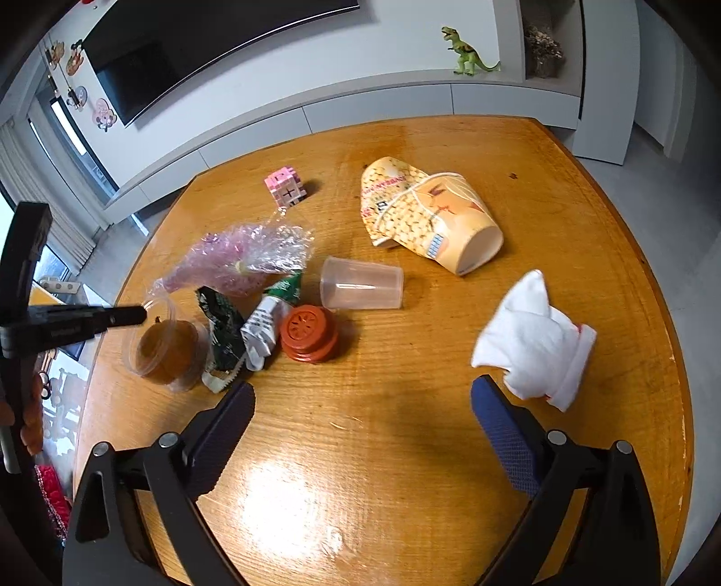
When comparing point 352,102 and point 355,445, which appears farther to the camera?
point 352,102

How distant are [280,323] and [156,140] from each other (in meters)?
2.00

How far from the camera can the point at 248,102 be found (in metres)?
1.11

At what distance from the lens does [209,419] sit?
0.249 ft

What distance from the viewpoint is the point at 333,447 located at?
162mm

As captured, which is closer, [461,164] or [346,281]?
[346,281]

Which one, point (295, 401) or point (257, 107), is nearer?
point (295, 401)

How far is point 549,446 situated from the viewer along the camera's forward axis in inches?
2.38

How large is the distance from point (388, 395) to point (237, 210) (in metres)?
0.33

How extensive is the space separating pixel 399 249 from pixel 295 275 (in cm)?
9.3

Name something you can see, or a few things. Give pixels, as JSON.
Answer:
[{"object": "clear plastic cup", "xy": [167, 350]}]

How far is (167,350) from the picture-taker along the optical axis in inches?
7.37

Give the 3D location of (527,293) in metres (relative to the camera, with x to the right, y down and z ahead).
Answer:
(0.106, -0.007, 0.154)

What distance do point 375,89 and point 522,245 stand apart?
3.413 feet

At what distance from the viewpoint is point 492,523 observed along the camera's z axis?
0.364 ft

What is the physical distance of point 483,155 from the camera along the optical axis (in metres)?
0.29

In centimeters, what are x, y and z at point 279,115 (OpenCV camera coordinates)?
(-35.9, -82.4, 96.0)

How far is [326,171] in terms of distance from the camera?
344 mm
